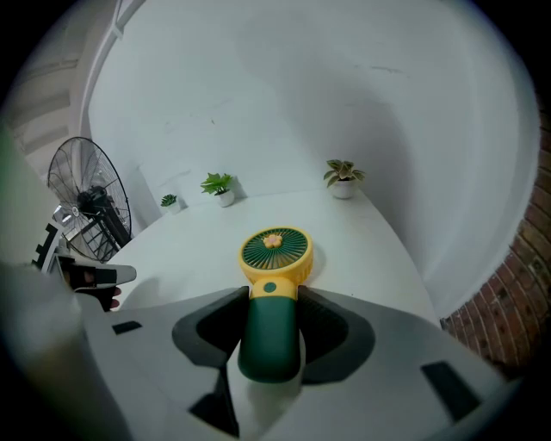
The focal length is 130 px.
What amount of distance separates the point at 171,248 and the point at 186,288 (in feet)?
0.495

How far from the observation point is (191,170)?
15.62 inches

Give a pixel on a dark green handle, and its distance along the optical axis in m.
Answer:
[269, 332], 0.073 m

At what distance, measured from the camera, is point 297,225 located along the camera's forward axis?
0.741 ft

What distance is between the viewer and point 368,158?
25.8 centimetres

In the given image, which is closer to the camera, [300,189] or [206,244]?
[206,244]

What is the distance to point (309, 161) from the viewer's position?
0.990 feet

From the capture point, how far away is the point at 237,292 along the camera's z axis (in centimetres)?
9.1

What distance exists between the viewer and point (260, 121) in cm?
27.6

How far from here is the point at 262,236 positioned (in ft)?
0.454

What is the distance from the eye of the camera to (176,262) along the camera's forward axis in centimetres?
20.6

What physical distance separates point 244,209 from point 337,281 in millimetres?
268

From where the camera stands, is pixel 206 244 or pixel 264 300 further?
pixel 206 244

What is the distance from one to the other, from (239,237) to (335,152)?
11.38 inches

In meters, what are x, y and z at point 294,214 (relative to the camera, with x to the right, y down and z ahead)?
(0.036, -0.019, 0.259)

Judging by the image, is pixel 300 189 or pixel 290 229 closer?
pixel 290 229

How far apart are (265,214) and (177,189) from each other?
0.444 meters

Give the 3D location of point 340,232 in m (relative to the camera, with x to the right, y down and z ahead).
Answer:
(0.098, 0.015, 0.185)
